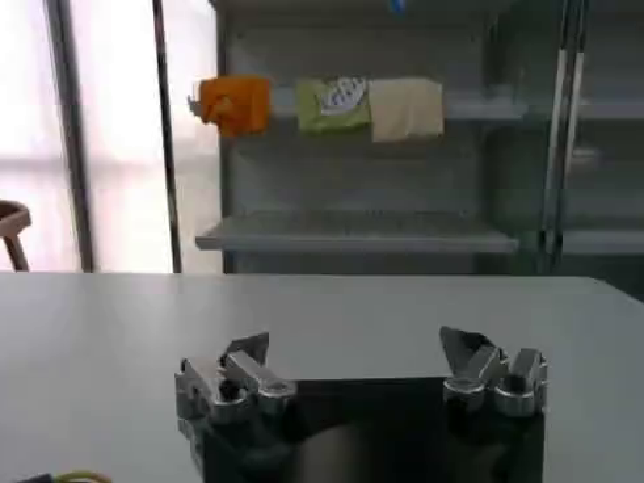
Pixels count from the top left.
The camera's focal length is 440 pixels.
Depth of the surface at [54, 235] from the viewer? 1.96 metres, roughly.
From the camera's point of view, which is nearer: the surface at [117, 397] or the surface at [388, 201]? The surface at [117, 397].
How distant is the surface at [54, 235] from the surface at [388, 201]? Close to 1.47 metres.
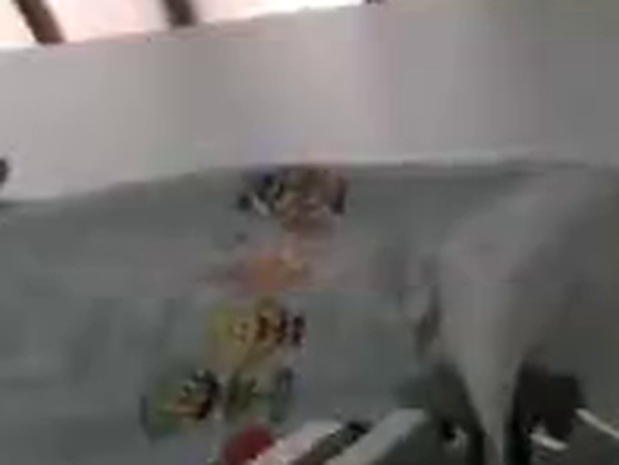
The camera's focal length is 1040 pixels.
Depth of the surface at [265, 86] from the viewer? 0.50 metres, roughly.
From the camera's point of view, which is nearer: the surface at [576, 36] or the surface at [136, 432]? The surface at [136, 432].
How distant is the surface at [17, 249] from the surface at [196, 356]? Close to 0.10 metres.
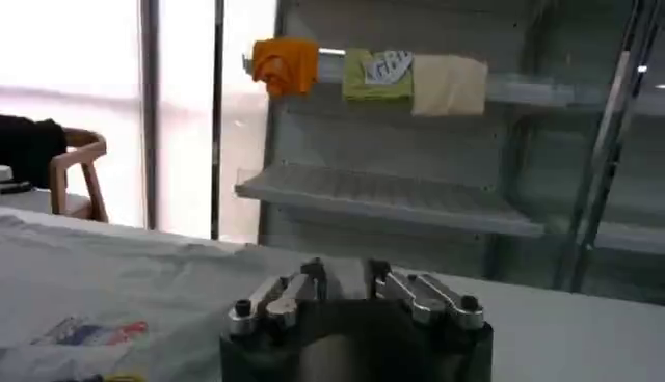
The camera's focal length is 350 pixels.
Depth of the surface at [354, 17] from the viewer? 1.26 metres, roughly.
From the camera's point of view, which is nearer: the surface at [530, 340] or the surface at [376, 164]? The surface at [530, 340].
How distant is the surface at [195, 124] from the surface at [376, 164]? Close to 0.92 metres.
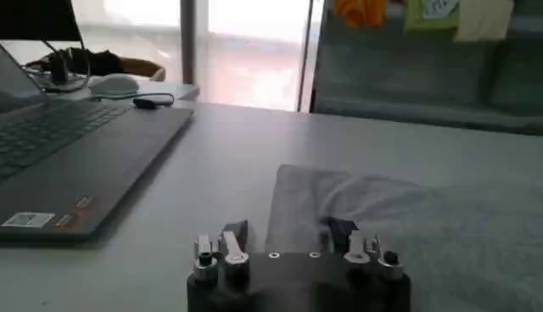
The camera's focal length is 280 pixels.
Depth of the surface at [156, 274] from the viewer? 0.18 metres, roughly.
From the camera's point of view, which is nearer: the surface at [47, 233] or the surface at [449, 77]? The surface at [47, 233].
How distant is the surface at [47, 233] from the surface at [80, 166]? Close to 0.10 metres.
